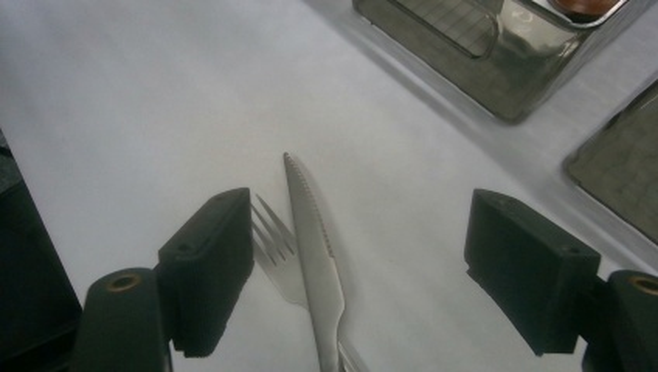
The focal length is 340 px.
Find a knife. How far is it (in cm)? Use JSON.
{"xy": [325, 298], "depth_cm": 17.3}
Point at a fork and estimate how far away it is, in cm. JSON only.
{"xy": [275, 251], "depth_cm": 19.6}
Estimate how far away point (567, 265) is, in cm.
6.5
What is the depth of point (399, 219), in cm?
19.4
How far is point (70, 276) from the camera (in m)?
0.21
